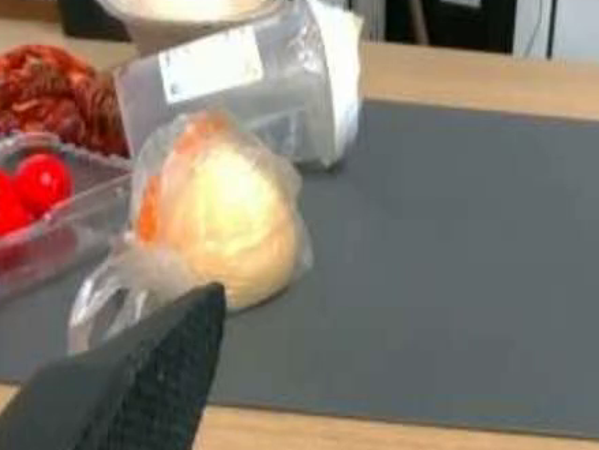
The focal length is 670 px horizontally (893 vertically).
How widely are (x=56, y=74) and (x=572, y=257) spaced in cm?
35.9

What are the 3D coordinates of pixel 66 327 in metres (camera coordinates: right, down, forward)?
(-0.099, 0.034, 0.313)

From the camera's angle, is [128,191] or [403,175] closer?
[128,191]

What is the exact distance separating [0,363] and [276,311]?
110 millimetres

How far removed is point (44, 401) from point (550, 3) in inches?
110.47

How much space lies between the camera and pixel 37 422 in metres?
0.09

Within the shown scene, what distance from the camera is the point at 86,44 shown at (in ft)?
2.55

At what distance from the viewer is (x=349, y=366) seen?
0.28 meters

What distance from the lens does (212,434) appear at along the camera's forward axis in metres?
0.25

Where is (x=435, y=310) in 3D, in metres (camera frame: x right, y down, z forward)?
(0.065, 0.030, 0.307)

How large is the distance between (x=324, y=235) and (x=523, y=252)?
0.364 feet

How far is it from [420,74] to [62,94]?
34.2 centimetres

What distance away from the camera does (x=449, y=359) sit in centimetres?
27.4

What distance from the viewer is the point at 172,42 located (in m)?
0.51

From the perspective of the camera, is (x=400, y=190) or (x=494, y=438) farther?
(x=400, y=190)

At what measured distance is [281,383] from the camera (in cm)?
26.9

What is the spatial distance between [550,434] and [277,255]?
0.463 ft

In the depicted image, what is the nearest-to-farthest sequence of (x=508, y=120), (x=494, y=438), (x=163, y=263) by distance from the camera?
(x=494, y=438) < (x=163, y=263) < (x=508, y=120)

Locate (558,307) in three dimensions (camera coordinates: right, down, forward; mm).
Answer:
(124, 30, 300)

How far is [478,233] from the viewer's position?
14.64 inches

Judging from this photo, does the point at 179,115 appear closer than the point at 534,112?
Yes

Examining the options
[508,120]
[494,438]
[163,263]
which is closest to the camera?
[494,438]

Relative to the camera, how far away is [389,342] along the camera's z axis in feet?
0.94
